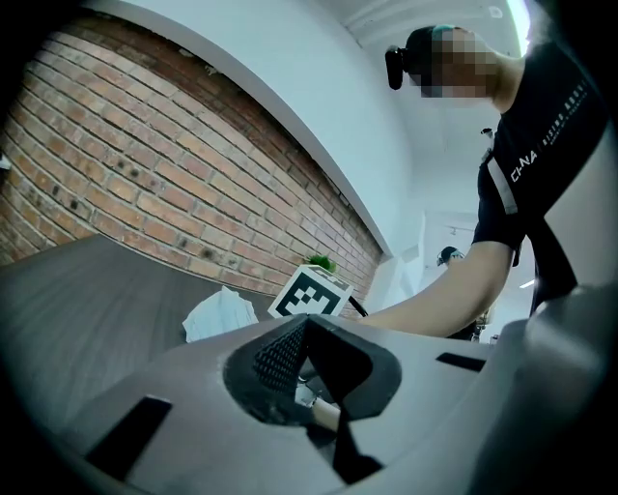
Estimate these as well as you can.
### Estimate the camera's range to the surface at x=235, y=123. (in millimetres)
I'd estimate 424 millimetres.

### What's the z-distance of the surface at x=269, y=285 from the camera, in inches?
Looks like 26.0 inches.

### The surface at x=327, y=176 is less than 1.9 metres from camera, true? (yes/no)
Yes.

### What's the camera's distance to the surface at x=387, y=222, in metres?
The camera is 1.186 metres from the surface at x=387, y=222.

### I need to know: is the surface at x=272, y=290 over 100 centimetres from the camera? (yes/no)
No.

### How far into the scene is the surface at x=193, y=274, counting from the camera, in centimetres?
I'd say 43.4 centimetres.

